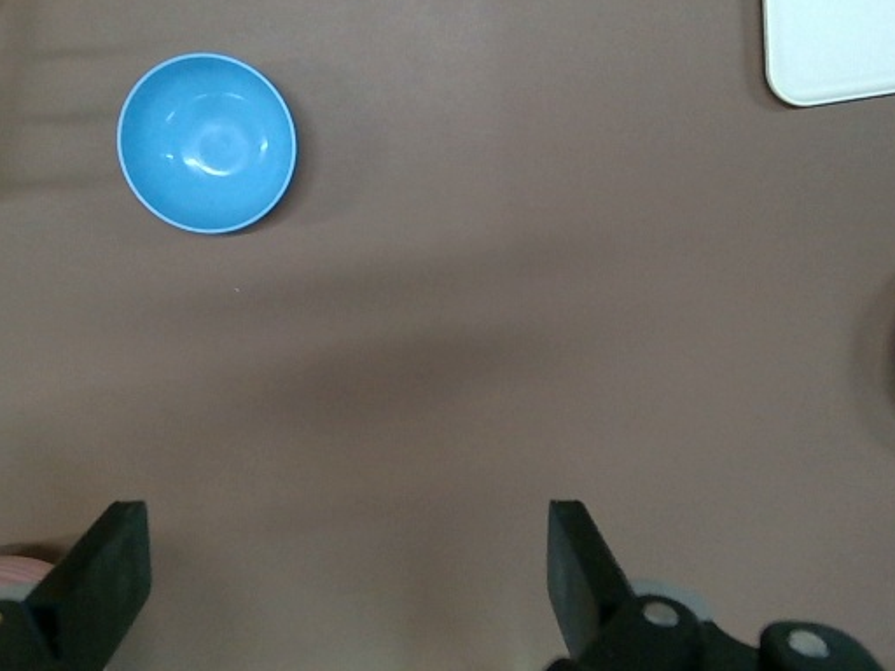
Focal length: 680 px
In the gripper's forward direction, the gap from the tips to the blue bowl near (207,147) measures 39.9 cm.
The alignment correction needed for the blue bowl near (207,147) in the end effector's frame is 14.2 cm left and 11.9 cm up.
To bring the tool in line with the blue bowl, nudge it left.
